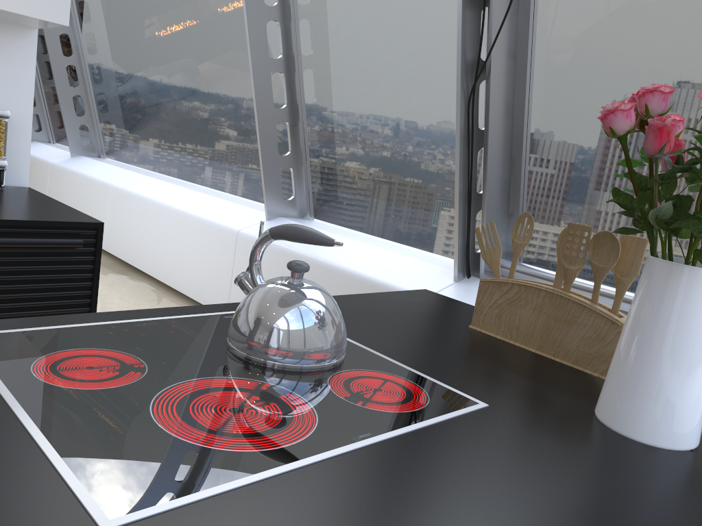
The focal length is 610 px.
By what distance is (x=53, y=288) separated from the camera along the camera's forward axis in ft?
6.70

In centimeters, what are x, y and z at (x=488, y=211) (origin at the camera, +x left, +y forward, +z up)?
(-63, 277, 24)

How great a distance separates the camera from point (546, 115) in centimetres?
264

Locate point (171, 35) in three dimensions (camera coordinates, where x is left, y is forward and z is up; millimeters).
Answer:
(1403, 4757, 1783)

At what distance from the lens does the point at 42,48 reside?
693 cm

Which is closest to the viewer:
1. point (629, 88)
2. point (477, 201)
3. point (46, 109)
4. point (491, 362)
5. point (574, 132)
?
point (491, 362)

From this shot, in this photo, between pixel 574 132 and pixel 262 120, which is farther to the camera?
pixel 262 120

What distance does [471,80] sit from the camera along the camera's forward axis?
2.60 m

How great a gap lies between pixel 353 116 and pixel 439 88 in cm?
66

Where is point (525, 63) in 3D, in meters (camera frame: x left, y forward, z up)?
(-0.75, 2.61, 0.86)

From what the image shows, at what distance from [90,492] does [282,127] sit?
363 centimetres

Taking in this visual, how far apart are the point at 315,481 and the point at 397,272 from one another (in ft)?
7.77

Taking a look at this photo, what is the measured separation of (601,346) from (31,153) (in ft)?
22.8

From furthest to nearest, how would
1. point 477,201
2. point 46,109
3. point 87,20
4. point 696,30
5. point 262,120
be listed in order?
point 46,109, point 87,20, point 262,120, point 477,201, point 696,30

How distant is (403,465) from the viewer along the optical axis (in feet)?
2.51

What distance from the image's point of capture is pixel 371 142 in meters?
3.47

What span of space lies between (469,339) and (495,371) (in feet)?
0.66

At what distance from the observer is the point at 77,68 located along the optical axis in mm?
6191

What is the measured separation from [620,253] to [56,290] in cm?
174

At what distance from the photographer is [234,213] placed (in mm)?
4153

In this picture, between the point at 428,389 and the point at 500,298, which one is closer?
the point at 428,389

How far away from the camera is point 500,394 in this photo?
1.07m

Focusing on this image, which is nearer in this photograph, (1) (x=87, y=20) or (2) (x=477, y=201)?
(2) (x=477, y=201)
